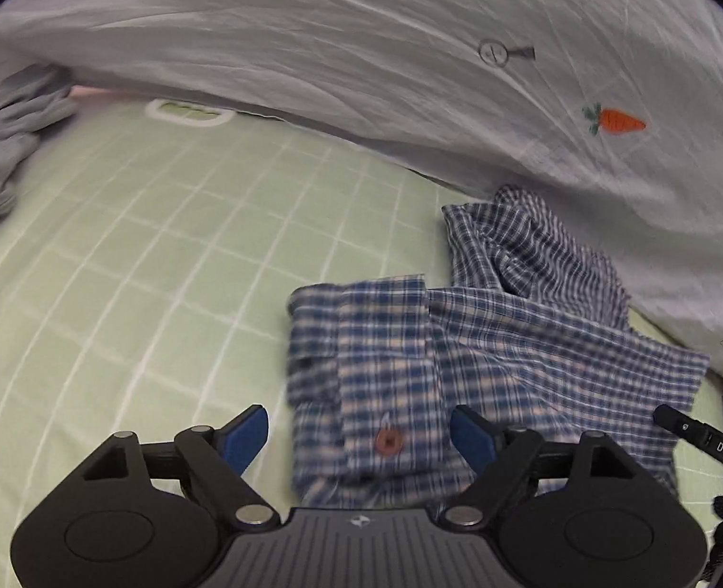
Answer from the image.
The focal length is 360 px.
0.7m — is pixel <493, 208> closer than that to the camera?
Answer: yes
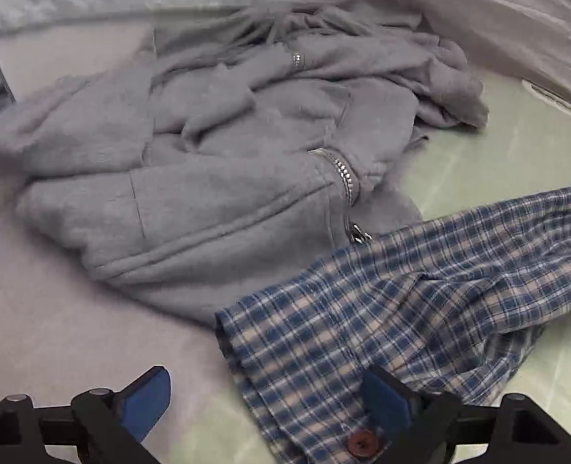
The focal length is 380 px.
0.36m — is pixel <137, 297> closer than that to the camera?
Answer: yes
